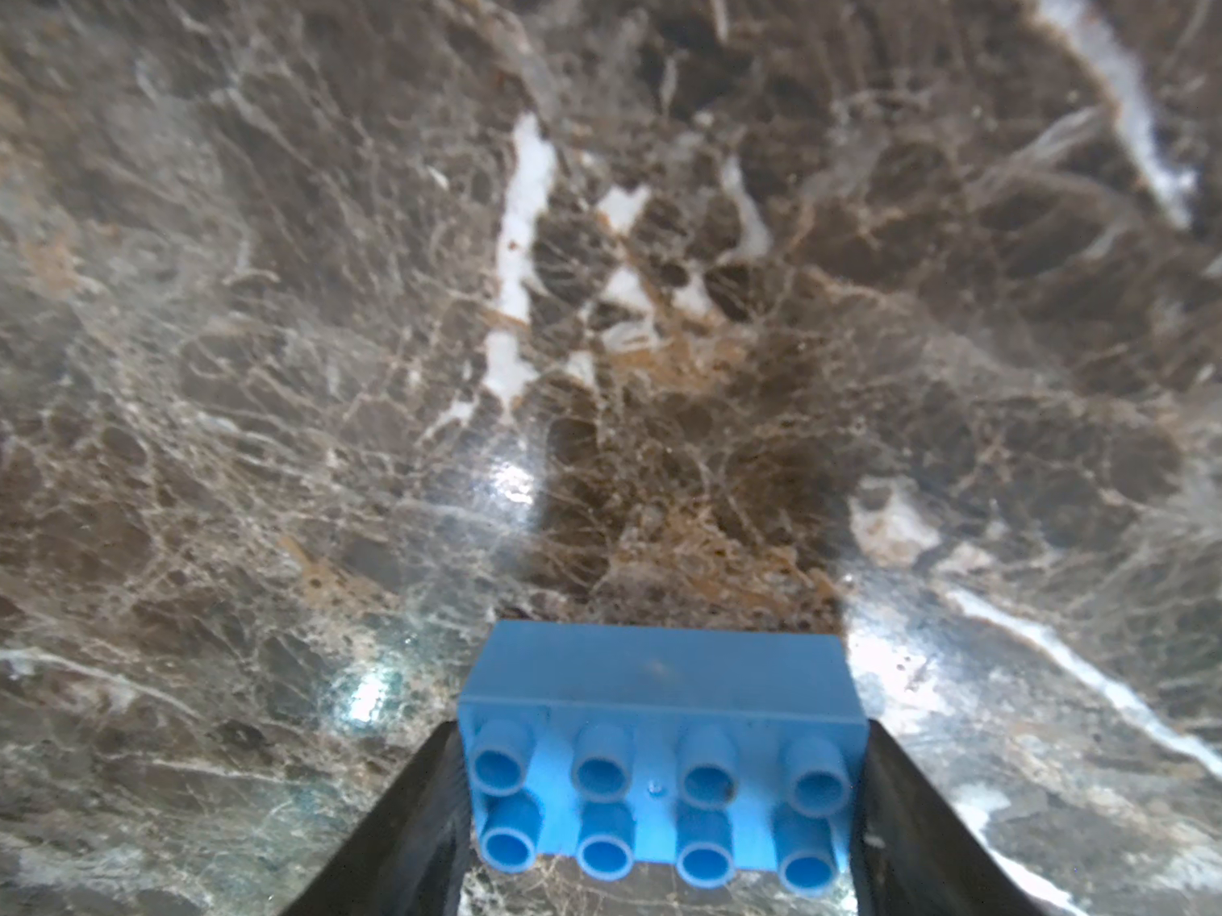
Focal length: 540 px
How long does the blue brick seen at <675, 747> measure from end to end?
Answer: 0.060 meters
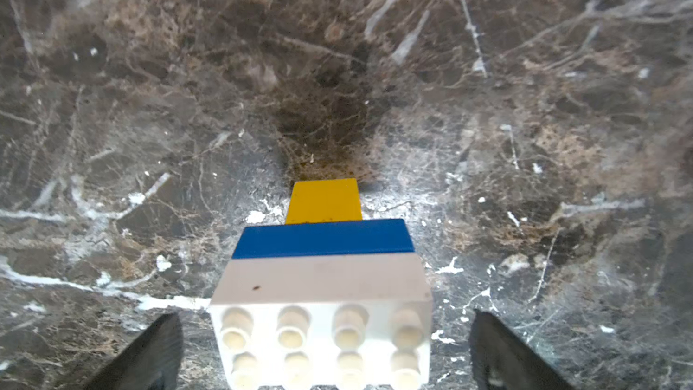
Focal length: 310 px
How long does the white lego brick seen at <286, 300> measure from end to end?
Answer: 0.062 meters
